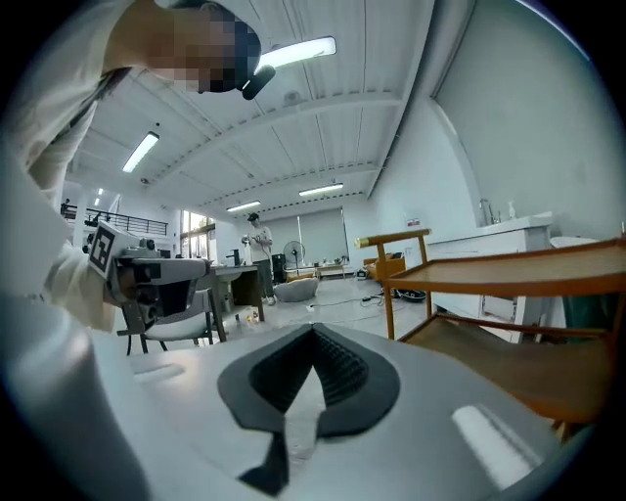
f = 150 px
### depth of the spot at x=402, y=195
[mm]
2621 mm.

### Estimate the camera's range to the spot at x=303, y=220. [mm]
5325 mm.

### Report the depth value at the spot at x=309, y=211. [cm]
522.0 cm.

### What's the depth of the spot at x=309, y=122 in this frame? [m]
2.017 m.

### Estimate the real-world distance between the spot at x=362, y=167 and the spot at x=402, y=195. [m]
1.324 m.

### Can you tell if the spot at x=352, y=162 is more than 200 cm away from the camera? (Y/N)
Y.

